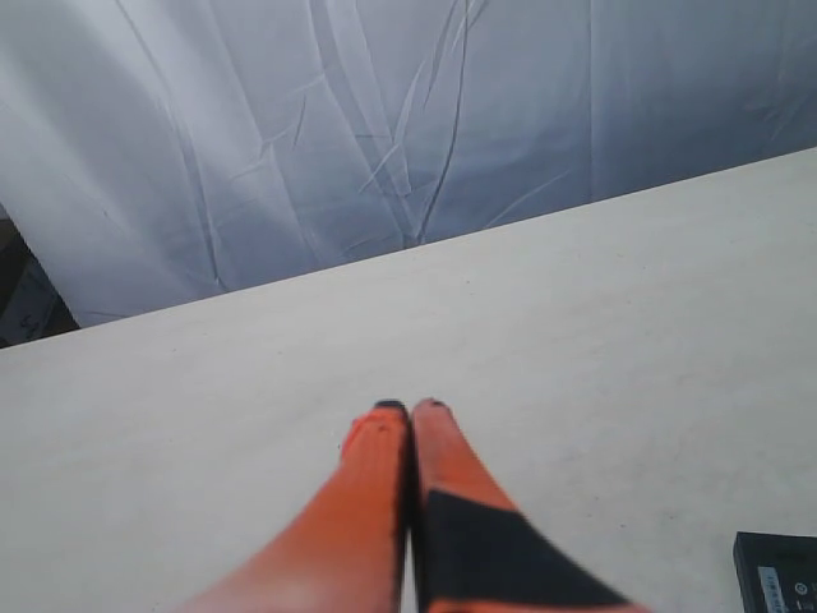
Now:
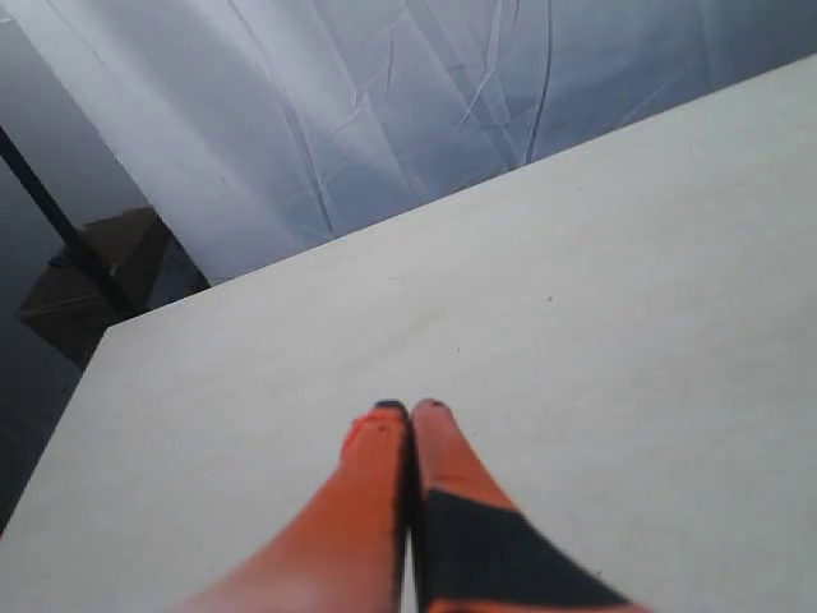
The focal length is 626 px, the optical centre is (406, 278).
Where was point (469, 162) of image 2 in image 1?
[366, 224]
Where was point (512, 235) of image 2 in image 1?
[403, 322]
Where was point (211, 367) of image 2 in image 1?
[69, 431]
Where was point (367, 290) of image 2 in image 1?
[252, 361]
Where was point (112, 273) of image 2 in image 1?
out of view
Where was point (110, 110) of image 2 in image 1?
out of view
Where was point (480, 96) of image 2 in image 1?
[385, 165]
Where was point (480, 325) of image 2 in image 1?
hidden
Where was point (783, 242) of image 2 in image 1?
[640, 372]
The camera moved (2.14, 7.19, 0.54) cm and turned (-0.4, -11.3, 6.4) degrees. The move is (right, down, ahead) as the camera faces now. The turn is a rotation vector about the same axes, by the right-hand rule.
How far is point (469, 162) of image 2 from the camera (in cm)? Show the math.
Same point in image 1: (366, 224)
Lens distortion: small
Corrected for the turn = (366, 224) rotated by (0.4, 11.3, -6.4) degrees = (484, 217)
Disparity in y = 217 - 162 = 55 px
Pixels from centre = 217 - 278 = -61 px
Depth = (focal length * move down - pixels from centre * move ahead) / disparity = (626 * 7.19 - (-61) * 0.54) / 55 = (4500.94 - (-32.94)) / 55 = 4533.88 / 55 = 82.4 cm
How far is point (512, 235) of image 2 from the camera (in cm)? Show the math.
Same point in image 1: (403, 322)
Lens distortion: small
Corrected for the turn = (403, 322) rotated by (0.4, 11.3, -6.4) degrees = (533, 311)
Disparity in y = 311 - 235 = 76 px
Pixels from centre = 311 - 278 = 33 px
Depth = (focal length * move down - pixels from centre * move ahead) / disparity = (626 * 7.19 - 33 * 0.54) / 76 = (4500.94 - 17.82) / 76 = 4483.12 / 76 = 59.0 cm
